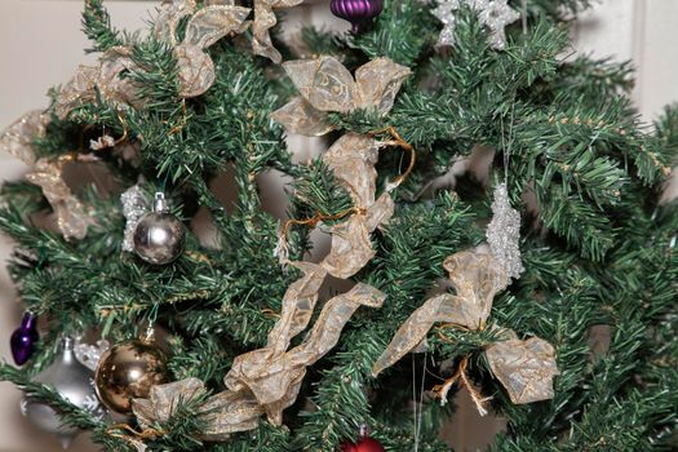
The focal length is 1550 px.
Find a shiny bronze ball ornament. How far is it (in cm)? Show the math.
Location: (129, 373)
Edge pixels: (101, 400), (156, 346)
Apparent size = √((156 - 101)² + (400 - 346)²) = 77 px
Physical size ≈ 8.5 cm
Distance = focal length · physical size / apparent size = 1550 · 8.5 / 77 = 171.1 cm
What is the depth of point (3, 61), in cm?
207.8
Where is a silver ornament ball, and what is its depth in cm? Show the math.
Location: (159, 234)
Edge pixels: (158, 264), (160, 193)
Apparent size = √((160 - 158)² + (264 - 193)²) = 71 px
Physical size ≈ 7.7 cm
Distance = focal length · physical size / apparent size = 1550 · 7.7 / 71 = 168.1 cm
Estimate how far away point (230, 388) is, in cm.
159.3
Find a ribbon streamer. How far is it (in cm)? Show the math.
Location: (275, 359)
Edge pixels: (224, 439), (381, 145)
Apparent size = √((381 - 224)² + (439 - 145)²) = 333 px
Physical size ≈ 34.0 cm
Distance = focal length · physical size / apparent size = 1550 · 34.0 / 333 = 158.3 cm
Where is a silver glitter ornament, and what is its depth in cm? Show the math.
Location: (505, 233)
Edge pixels: (499, 184), (512, 277)
Apparent size = √((512 - 499)² + (277 - 184)²) = 94 px
Physical size ≈ 9.7 cm
Distance = focal length · physical size / apparent size = 1550 · 9.7 / 94 = 159.9 cm
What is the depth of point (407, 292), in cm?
160.3
